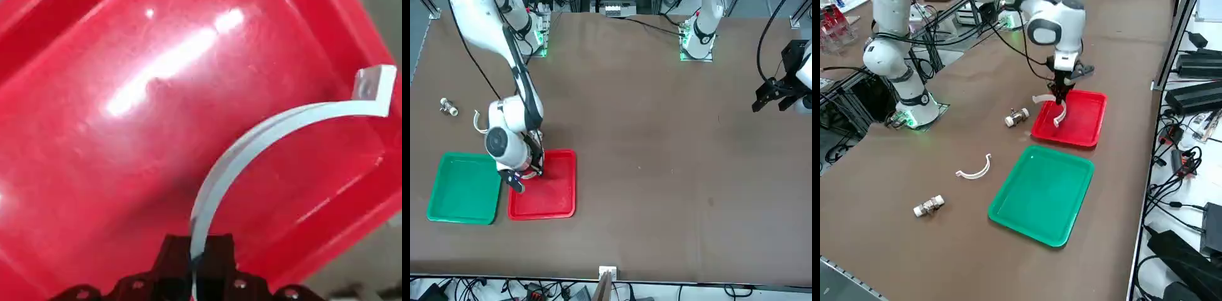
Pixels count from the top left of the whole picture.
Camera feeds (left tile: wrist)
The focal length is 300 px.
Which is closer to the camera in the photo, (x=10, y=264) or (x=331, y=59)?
(x=331, y=59)

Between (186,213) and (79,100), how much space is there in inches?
4.49

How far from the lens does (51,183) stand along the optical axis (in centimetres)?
22.9

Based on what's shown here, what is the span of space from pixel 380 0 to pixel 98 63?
0.203m

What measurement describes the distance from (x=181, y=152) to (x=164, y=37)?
0.268ft

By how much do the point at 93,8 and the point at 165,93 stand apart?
0.071 metres

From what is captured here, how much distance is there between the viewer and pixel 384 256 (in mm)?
248

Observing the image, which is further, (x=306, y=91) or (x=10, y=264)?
(x=10, y=264)

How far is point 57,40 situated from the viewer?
208 mm

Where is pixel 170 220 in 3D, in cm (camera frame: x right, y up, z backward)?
(-2.3, -5.5, -23.7)

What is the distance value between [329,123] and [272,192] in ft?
0.225

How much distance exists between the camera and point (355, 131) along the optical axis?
0.225 metres

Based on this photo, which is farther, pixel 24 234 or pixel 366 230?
pixel 24 234

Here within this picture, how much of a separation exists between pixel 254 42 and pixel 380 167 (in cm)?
13.8

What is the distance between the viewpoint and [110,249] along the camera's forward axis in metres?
0.240

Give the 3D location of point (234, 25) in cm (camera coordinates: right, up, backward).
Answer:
(2.3, 8.7, -20.9)

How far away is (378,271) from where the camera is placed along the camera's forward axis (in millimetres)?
250

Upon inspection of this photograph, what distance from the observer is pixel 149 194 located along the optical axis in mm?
232

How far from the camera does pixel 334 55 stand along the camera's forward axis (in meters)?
0.208

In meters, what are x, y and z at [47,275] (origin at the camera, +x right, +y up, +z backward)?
(-0.122, -0.099, -0.243)

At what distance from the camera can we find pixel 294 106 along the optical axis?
0.221 meters
